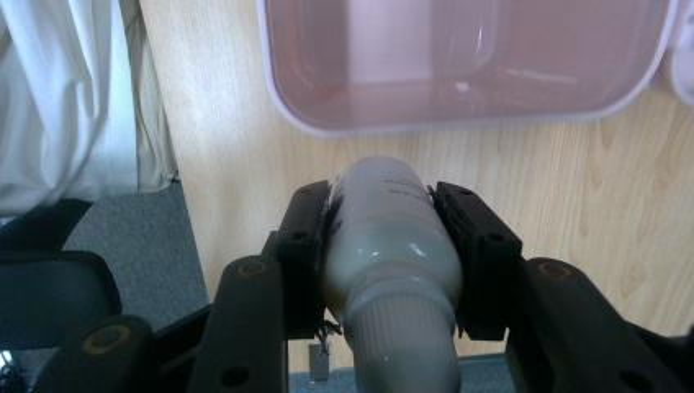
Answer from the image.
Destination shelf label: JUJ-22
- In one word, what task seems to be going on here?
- Grasping
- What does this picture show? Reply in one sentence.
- A black gripper is holding a pale bottle with a ridged cap over a light wood table, next to a pink plastic bin.
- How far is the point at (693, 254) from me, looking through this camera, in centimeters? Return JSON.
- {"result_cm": 35.2}
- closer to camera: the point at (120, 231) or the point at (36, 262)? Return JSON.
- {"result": "point at (36, 262)"}
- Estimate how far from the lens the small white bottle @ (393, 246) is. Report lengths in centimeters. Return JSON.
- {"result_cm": 7.2}
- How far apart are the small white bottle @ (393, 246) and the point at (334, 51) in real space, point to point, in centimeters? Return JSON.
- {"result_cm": 20.9}
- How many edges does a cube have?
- A cube has twelve edges.
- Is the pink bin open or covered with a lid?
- The pink bin is open.
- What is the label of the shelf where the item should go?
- Shelf JUJ-22
